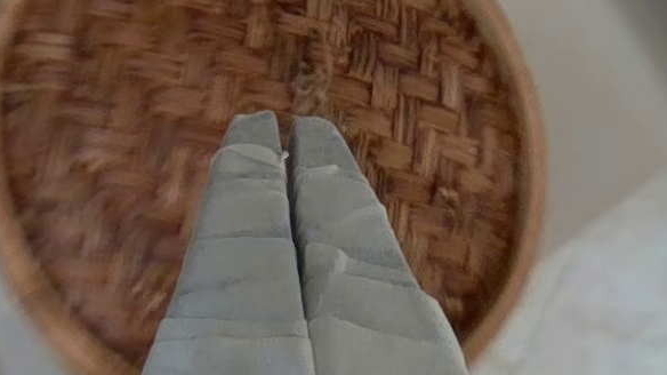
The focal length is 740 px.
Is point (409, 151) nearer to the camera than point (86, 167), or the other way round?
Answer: point (86, 167)
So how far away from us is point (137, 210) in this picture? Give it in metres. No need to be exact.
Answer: 0.32 m
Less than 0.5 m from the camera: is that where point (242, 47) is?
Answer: yes
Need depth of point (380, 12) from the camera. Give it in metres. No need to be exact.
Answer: 0.39 m
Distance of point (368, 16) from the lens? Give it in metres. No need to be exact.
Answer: 0.38 m
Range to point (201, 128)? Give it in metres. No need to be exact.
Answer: 0.34 m
